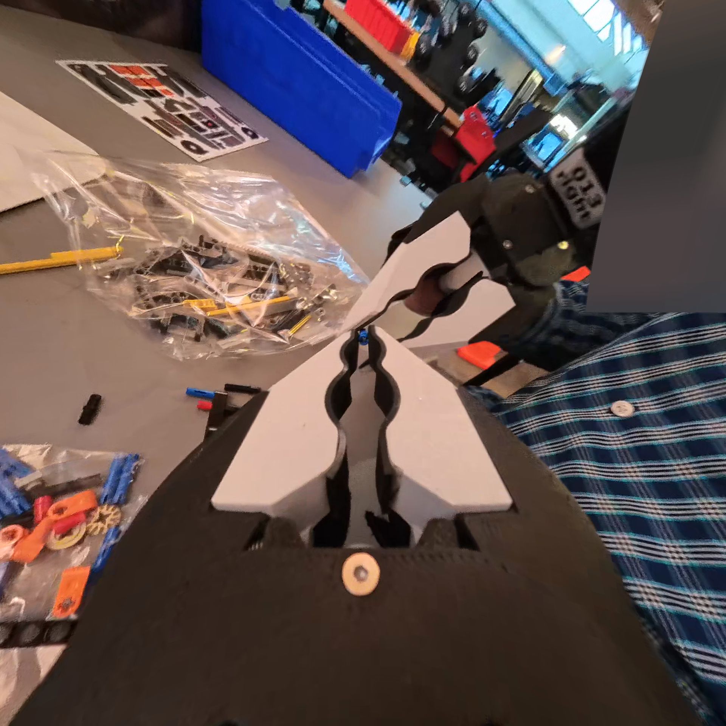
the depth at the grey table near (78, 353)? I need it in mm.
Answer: 175mm.
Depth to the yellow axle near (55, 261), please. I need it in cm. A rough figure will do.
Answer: 19cm.
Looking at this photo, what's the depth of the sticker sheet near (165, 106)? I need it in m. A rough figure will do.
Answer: 0.35m.
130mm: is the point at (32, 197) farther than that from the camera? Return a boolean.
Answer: True
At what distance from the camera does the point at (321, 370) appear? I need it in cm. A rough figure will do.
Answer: 10cm.
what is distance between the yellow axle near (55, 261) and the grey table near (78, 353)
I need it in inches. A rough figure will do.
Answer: 3in.
